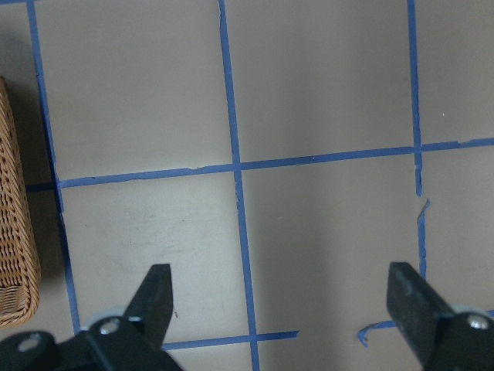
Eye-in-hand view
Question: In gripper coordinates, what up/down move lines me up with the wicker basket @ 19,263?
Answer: The gripper should go 12 centimetres down.

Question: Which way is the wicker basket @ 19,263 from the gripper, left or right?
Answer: Pretty sure it's left.

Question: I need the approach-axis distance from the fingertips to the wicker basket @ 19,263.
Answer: 28 centimetres along the approach axis.

